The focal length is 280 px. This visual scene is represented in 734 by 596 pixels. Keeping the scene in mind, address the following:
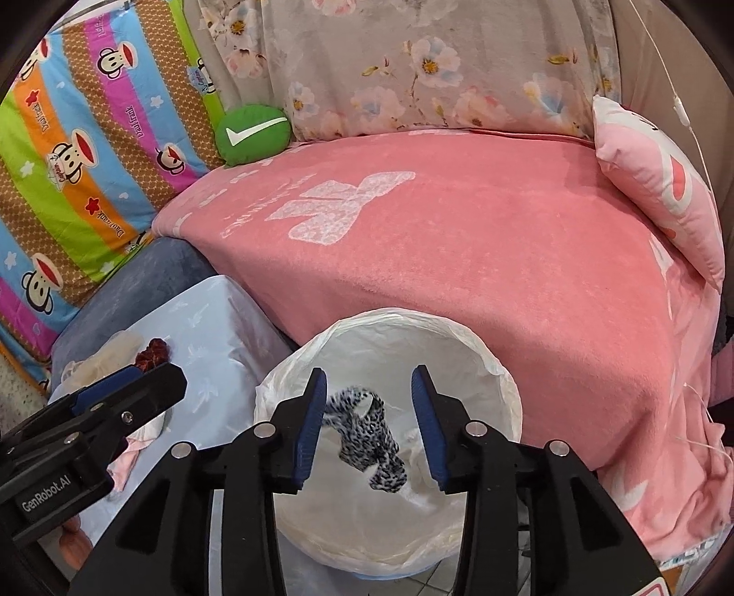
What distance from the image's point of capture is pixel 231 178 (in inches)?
34.89

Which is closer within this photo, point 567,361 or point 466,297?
point 567,361

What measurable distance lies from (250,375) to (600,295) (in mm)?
424

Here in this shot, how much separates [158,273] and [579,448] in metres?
1.026

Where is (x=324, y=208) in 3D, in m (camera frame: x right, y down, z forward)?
(-0.081, -0.178, 0.484)

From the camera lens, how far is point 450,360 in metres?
0.301

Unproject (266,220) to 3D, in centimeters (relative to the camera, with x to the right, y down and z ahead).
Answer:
(-19.8, -17.0, 50.5)

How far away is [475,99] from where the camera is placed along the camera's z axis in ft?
1.973

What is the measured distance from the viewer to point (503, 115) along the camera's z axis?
1.963ft

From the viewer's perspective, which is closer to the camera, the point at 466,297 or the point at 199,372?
the point at 466,297

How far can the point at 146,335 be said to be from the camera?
42.1cm

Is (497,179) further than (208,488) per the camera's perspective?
Yes

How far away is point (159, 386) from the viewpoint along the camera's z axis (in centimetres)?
9.4

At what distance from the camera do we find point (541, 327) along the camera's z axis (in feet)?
0.768

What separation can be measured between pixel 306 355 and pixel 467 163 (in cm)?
48.9

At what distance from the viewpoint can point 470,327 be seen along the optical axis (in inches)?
10.66

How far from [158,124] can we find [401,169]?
3.349ft

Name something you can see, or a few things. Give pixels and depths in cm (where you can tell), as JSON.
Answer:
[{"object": "leopard-print cloth", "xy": [367, 436]}, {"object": "striped monkey-print quilt", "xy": [83, 151]}, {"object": "white bag-lined bin", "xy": [500, 381], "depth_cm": 22.5}, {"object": "pink pillow", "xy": [661, 184]}]
